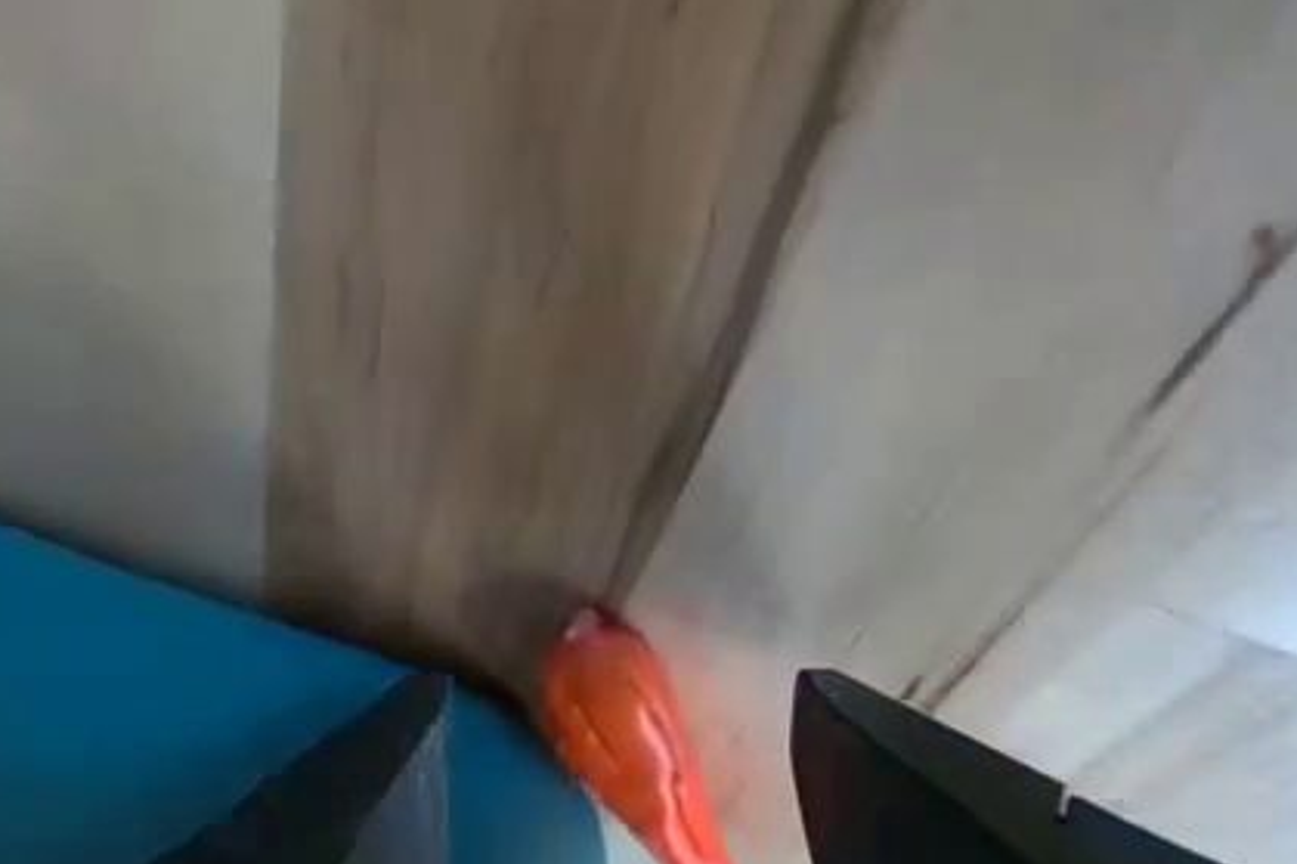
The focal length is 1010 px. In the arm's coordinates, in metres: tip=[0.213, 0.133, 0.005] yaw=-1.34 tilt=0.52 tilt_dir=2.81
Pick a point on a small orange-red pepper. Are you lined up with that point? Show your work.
Small orange-red pepper: at (636, 754)
Spot straight below the gripper: (660, 656)
Offset right in the image ~ 0.000 m
Offset up in the image ~ -0.011 m
Image right, in the arm's axes = (cos(yaw), sin(yaw)) = (cos(-1.34), sin(-1.34)) = (0.229, -0.973)
Image up, in the arm's axes = (-sin(yaw), cos(yaw)) = (0.973, 0.229)
Move = offset right * image right + offset up * image up = 0.000 * (0.229, -0.973) + (-0.011) * (0.973, 0.229) = (-0.011, -0.003) m
Goal = tip + move = (0.213, 0.133) + (-0.011, -0.003) = (0.202, 0.130) m
Length of the move = sqrt((-0.011)**2 + (-0.003)**2) = 0.011 m
Lined up (within 0.02 m)? 0.011 < 0.02, so yes
